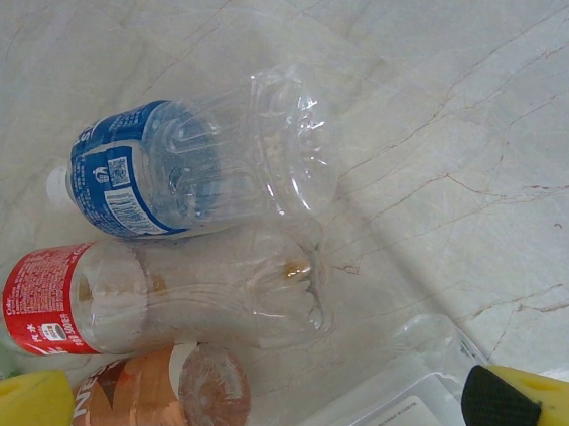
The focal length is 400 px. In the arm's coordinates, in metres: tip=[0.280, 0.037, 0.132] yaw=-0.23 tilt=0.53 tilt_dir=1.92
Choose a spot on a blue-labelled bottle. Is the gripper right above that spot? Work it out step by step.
Blue-labelled bottle: pixel (186, 167)
Going straight down, the gripper lands at: (323, 316)
Gap right in the image ≈ -0.052 m
Gap up in the image ≈ 0.063 m
Image right, in the arm's axes = (cos(yaw), sin(yaw)) = (cos(-0.23), sin(-0.23)) = (0.974, -0.228)
Image up, in the arm's axes = (-sin(yaw), cos(yaw)) = (0.228, 0.974)
Move = gap right × image right + gap up × image up = -0.052 × (0.974, -0.228) + 0.063 × (0.228, 0.974) = (-0.036, 0.073) m
Goal = tip + move = (0.280, 0.037) + (-0.036, 0.073) = (0.244, 0.110) m
Length of the move = √((-0.036)² + 0.073²) = 0.081 m
Lined up (within 0.02 m)? 0.081 ≥ 0.02, so no
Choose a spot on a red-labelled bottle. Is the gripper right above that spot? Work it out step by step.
Red-labelled bottle: pixel (146, 299)
Going straight down, the gripper lands at: (323, 316)
Gap right in the image ≈ -0.086 m
Gap up in the image ≈ 0.003 m
Image right, in the arm's axes = (cos(yaw), sin(yaw)) = (cos(-0.23), sin(-0.23)) = (0.974, -0.228)
Image up, in the arm's axes = (-sin(yaw), cos(yaw)) = (0.228, 0.974)
Move = gap right × image right + gap up × image up = -0.086 × (0.974, -0.228) + 0.003 × (0.228, 0.974) = (-0.083, 0.023) m
Goal = tip + move = (0.280, 0.037) + (-0.083, 0.023) = (0.197, 0.060) m
Length of the move = √((-0.083)² + 0.023²) = 0.086 m
Lined up (within 0.02 m)? 0.086 ≥ 0.02, so no
